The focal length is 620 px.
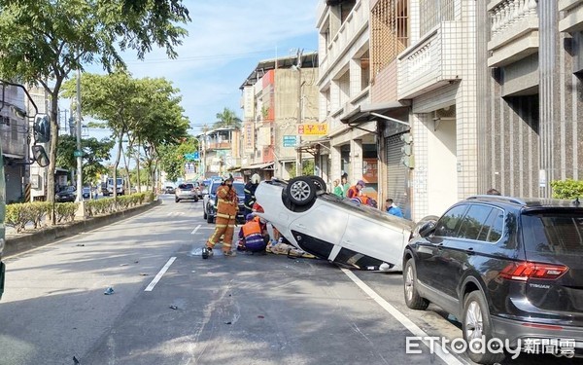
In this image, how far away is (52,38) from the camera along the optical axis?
57.5 feet

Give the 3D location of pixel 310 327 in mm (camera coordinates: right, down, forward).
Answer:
(223, 1702, 7230)

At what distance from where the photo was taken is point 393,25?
66.2 feet

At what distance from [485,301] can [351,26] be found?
72.0ft

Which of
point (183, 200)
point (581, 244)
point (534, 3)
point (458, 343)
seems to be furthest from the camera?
point (183, 200)

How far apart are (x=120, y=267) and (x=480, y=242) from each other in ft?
26.5

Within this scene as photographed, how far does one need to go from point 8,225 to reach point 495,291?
15169 mm

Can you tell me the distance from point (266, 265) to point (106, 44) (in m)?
9.77

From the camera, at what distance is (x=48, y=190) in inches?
791

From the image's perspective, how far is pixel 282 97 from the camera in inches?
1982

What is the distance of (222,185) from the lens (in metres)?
13.9

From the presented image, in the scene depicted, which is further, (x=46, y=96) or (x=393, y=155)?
(x=46, y=96)

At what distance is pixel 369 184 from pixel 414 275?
18823mm

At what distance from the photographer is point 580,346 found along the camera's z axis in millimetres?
5156

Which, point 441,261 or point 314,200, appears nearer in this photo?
point 441,261

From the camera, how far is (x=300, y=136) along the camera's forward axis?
3562 centimetres

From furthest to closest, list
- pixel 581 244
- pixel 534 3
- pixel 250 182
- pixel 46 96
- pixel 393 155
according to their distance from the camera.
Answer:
pixel 46 96, pixel 393 155, pixel 250 182, pixel 534 3, pixel 581 244

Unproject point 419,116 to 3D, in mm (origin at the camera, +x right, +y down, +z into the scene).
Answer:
(3696, -1911, 17797)

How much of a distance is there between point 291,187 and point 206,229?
364 inches

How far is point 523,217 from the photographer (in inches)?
221

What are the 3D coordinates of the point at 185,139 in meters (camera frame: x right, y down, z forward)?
(-7.81, -3.14, 45.16)

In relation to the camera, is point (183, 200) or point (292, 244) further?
point (183, 200)

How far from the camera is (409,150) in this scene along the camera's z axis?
58.7 feet
